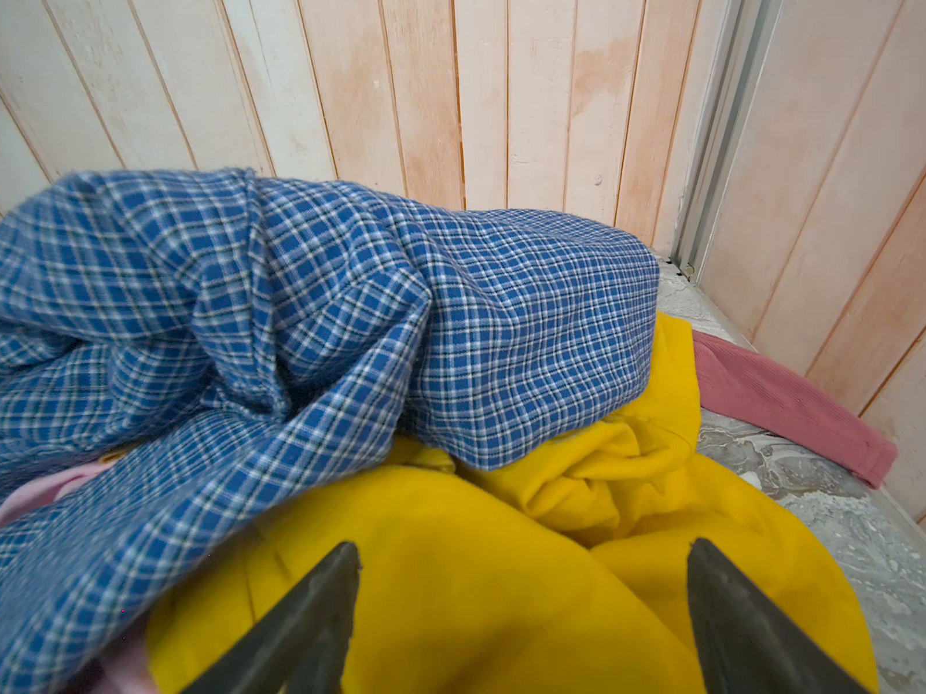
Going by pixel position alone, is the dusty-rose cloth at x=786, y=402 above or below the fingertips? In the picture, the dusty-rose cloth at x=786, y=402 is above the fingertips.
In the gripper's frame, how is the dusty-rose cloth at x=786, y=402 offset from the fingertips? In the gripper's frame, the offset from the fingertips to the dusty-rose cloth at x=786, y=402 is 18.3 cm to the right, 6.5 cm down and 15.4 cm forward.
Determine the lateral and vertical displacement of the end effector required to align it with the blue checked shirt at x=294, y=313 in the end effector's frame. It's 6.4 cm to the left and 4.4 cm up.
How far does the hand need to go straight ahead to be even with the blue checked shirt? About 4.3 cm, forward only.
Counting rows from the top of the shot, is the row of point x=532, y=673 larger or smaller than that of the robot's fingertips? The row number is larger for point x=532, y=673.
